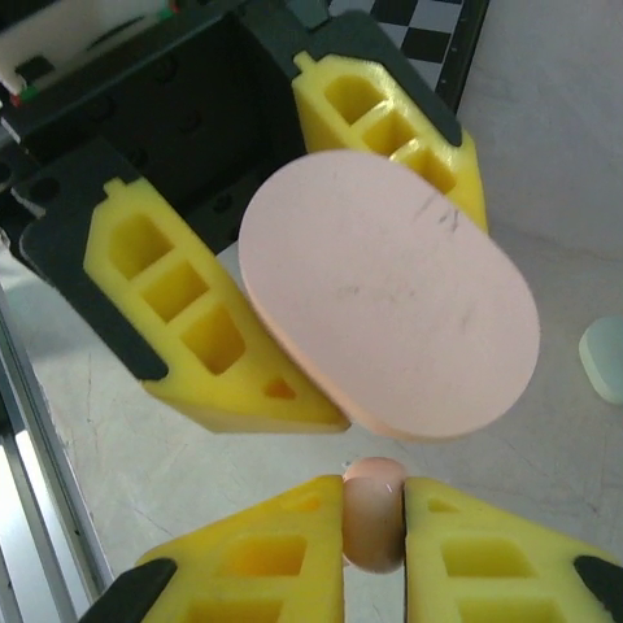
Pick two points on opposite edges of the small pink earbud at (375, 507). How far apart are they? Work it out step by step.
True size ≈ 2.0 cm
Opposite edges: (375, 457), (375, 573)
Size in pixels = 573 - 457 = 116 px
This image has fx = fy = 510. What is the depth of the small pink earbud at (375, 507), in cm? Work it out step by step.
Depth = focal length × true size / size in pixels = 510 × 2.0 / 116 = 8.8 cm
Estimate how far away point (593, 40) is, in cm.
49.6
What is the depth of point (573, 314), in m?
0.378
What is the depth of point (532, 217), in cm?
41.5
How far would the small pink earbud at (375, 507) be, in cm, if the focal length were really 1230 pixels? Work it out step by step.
Depth = focal length × true size / size in pixels = 1230 × 2.0 / 116 = 21.2 cm
